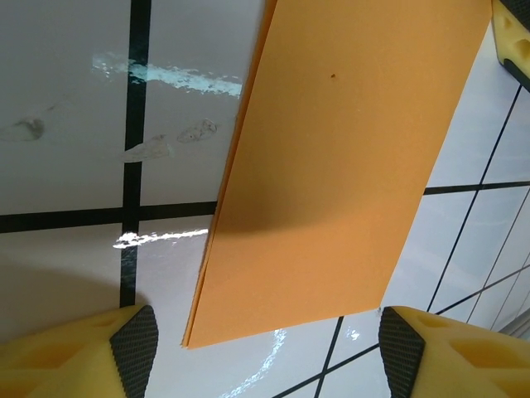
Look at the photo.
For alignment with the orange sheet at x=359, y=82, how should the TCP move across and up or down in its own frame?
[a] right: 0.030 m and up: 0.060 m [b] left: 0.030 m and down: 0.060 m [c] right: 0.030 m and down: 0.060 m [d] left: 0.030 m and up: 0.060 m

a

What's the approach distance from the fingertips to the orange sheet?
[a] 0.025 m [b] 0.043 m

b

